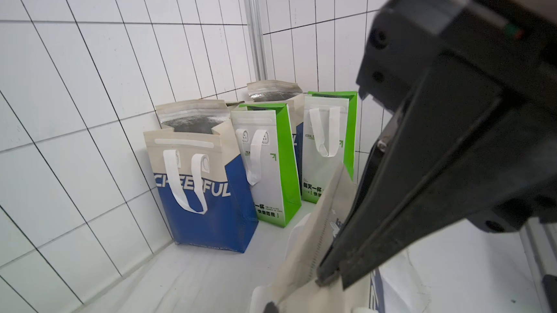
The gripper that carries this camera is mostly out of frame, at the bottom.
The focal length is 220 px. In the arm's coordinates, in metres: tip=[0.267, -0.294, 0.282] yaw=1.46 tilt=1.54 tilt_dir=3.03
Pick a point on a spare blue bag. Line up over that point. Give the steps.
Spare blue bag: at (197, 201)
Where the gripper would land: below the picture
Offset right in the picture ≈ -0.180 m
Offset up in the picture ≈ 0.325 m
Picture right, in the arm's axes = (cos(yaw), sin(yaw)) = (cos(1.46), sin(1.46)) = (0.111, 0.994)
Picture up, in the arm's axes = (-sin(yaw), cos(yaw)) = (-0.994, 0.111)
Move = offset right * picture right + offset up * picture up = -0.180 * (0.111, 0.994) + 0.325 * (-0.994, 0.111) = (-0.343, -0.143) m
Goal = tip + move = (0.267, -0.294) + (-0.343, -0.143) = (-0.076, -0.437) m
Distance to move = sqrt((-0.343)^2 + (-0.143)^2) = 0.372 m
Lined up already (within 0.02 m)? 0.372 >= 0.02, so no
